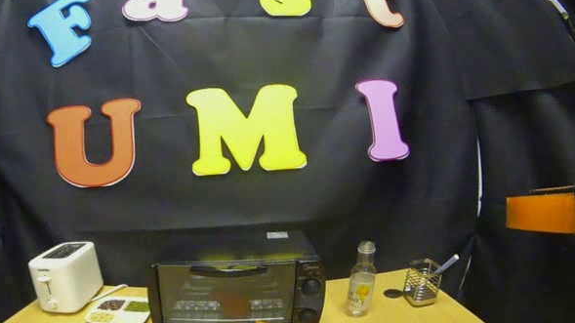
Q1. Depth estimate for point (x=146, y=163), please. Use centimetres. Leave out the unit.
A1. 80.3

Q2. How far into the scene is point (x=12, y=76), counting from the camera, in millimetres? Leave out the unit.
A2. 668

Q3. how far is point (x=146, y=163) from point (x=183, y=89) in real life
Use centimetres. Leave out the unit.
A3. 26.9

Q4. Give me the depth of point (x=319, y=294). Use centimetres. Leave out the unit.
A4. 50.5

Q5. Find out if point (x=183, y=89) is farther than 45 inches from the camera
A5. No

